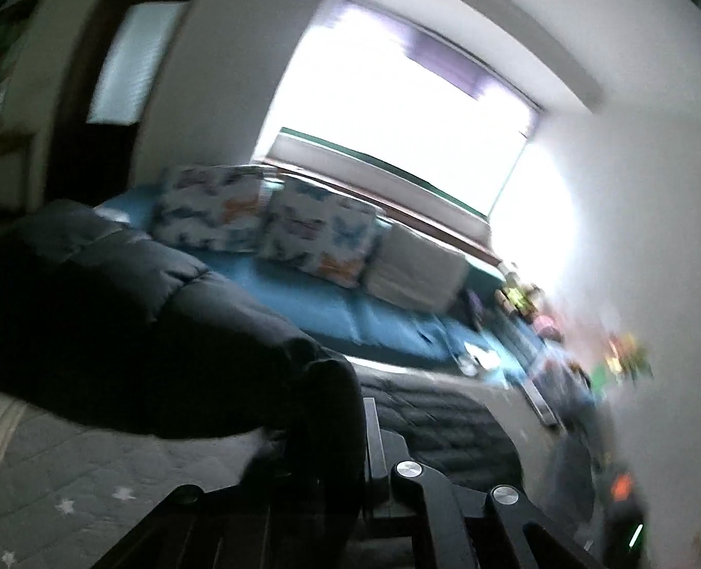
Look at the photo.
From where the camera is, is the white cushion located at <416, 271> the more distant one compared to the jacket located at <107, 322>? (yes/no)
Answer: yes
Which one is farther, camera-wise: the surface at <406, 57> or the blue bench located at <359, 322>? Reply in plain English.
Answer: Of the surface at <406, 57> and the blue bench located at <359, 322>, the one farther from the camera is the surface at <406, 57>.
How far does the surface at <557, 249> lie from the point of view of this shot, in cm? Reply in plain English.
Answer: The camera is separated from the surface at <557, 249> by 233.7 cm.
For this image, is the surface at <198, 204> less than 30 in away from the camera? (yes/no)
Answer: no
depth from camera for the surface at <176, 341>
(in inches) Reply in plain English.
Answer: Relative to the camera, the surface at <176, 341> sits at a depth of 3.4 in.
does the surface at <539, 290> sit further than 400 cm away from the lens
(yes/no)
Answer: no
